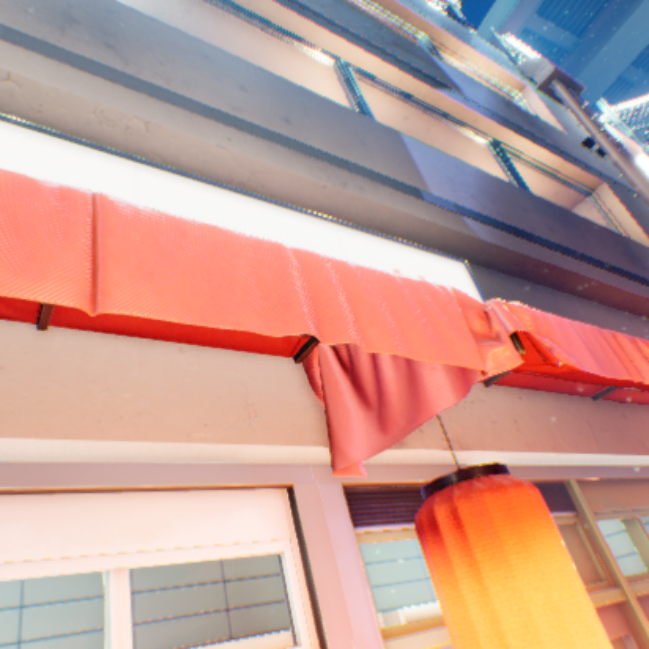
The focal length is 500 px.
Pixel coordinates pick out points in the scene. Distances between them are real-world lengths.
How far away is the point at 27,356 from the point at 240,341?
35.2 inches

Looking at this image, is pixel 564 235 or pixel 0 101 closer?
pixel 0 101

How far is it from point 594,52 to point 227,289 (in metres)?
29.8

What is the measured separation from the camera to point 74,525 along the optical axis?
168cm

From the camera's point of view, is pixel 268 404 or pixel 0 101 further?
pixel 0 101

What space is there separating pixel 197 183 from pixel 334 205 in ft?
3.72

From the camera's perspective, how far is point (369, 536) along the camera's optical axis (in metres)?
2.38

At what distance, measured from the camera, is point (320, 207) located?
400cm

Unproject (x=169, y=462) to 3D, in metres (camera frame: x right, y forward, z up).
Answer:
(-0.63, 1.96, -0.56)

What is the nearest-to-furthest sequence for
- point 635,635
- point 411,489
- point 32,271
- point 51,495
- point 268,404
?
point 32,271 < point 51,495 < point 268,404 < point 411,489 < point 635,635

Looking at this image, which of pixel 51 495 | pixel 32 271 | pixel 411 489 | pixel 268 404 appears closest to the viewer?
pixel 32 271

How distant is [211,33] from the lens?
5644 millimetres

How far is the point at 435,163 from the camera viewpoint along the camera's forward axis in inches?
212

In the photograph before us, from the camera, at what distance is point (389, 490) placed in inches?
103

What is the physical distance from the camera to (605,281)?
20.2 feet

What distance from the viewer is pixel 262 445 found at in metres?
2.12

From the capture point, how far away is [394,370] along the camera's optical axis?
6.63 feet

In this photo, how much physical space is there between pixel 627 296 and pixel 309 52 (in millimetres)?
4778

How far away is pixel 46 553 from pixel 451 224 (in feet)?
13.3

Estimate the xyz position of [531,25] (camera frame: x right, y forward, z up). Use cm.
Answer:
(922, 2476, 1341)

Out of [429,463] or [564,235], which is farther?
[564,235]

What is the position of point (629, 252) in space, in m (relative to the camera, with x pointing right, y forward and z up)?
(4.21, 7.54, 0.96)

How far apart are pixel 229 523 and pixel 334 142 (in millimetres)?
3337
